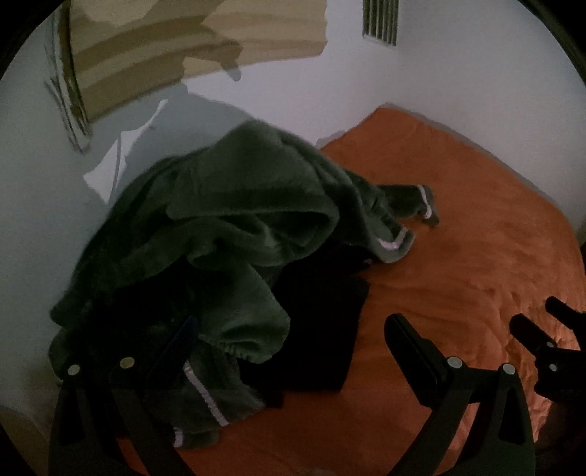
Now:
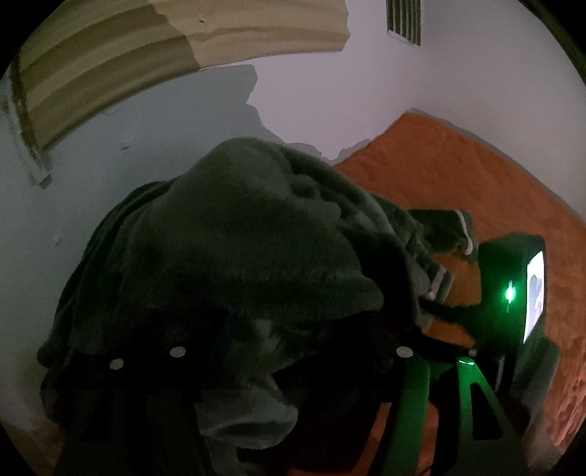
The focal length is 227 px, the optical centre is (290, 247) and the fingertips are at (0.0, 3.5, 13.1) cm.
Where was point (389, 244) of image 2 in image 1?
[348, 191]
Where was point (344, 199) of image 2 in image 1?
[319, 167]
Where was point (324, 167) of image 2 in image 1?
[307, 145]
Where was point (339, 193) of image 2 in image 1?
[315, 160]
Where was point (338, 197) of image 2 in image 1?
[314, 163]
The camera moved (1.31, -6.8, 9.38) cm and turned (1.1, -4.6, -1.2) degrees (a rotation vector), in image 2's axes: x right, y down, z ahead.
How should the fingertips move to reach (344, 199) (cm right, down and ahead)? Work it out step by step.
Same point in image 1: (319, 167)
Lens distortion: too large to triangulate
Depth: about 24.5 cm
Right of the camera: about 6.1 cm
Down from the camera: about -5.4 cm
From the fingertips = (right, down, depth) - fingertips = (6.1, -5.4, 24.5) - (0.0, 3.5, 13.1) = (6.1, -8.9, 11.4) cm
If I closed now, would that point be between the fingertips? no
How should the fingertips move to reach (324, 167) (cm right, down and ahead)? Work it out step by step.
Same point in image 1: (307, 145)
Lens distortion: too large to triangulate
Depth: about 22.7 cm
Right of the camera: about 3.6 cm
Down from the camera: about -8.5 cm
From the fingertips = (right, down, depth) - fingertips = (3.6, -8.5, 22.7) - (0.0, 3.5, 13.1) = (3.6, -12.0, 9.6) cm
If I closed now, would that point be between the fingertips? no
